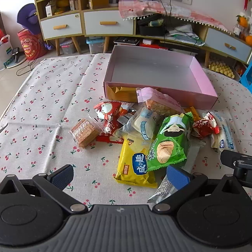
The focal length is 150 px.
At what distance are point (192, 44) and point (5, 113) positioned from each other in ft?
3.764

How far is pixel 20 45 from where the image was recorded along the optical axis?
42.20 inches

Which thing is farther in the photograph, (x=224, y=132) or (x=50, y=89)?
(x=50, y=89)

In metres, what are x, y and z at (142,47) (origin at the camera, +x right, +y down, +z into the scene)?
(0.052, -0.234, 0.387)

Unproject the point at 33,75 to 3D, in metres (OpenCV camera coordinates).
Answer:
(-0.294, -0.166, 0.375)

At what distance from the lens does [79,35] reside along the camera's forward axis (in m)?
0.946

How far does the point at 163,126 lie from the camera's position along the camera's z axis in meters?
0.225

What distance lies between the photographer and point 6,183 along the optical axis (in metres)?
0.063

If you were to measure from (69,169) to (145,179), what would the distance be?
0.373 ft

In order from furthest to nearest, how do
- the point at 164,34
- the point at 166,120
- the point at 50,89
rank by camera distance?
1. the point at 164,34
2. the point at 50,89
3. the point at 166,120

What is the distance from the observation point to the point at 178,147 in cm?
17.2

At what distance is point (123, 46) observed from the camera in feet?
1.258

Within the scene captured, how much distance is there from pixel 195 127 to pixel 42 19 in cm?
129.7

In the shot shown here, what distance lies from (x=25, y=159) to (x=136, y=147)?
20.6cm

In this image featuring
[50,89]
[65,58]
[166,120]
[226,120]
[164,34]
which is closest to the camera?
[166,120]

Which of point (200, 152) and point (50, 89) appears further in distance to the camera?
point (50, 89)

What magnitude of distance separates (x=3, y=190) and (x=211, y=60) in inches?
58.50

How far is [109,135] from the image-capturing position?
237 mm

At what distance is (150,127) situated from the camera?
221mm

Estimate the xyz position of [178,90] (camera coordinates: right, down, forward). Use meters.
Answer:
(0.105, -0.071, 0.272)

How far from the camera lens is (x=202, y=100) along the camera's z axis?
11.20 inches

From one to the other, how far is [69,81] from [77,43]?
934 mm

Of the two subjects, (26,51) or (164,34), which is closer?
(164,34)
